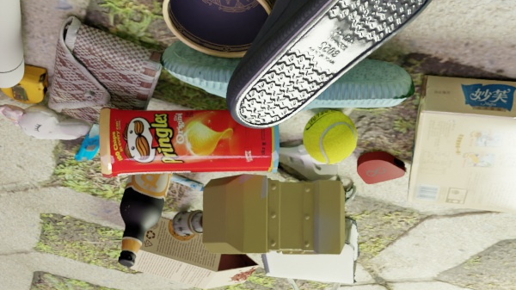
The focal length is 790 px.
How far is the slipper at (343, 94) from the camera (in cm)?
85.4
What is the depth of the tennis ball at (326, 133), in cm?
96.1
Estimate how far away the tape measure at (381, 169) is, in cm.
104.2
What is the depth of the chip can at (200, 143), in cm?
97.2
